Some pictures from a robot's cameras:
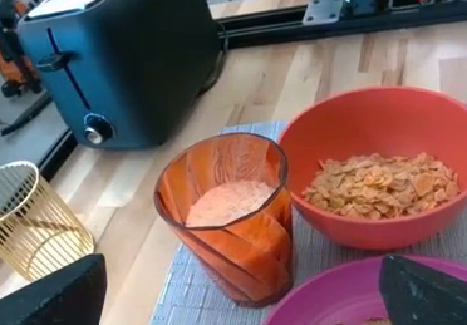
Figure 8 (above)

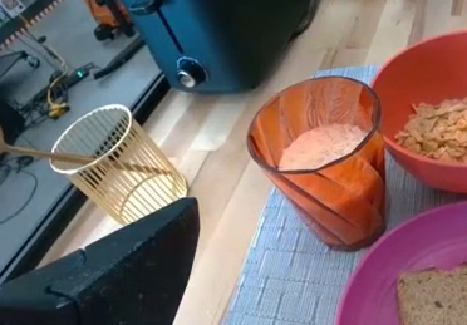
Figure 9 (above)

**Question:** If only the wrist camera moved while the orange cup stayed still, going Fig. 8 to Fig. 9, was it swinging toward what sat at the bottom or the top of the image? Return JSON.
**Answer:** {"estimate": "the bottom"}

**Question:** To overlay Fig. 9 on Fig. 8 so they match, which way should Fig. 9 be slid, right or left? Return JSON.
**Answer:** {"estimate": "left"}

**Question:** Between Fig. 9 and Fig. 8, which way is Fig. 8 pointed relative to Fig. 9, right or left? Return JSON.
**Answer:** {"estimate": "right"}

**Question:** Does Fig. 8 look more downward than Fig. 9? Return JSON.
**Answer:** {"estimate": "no"}

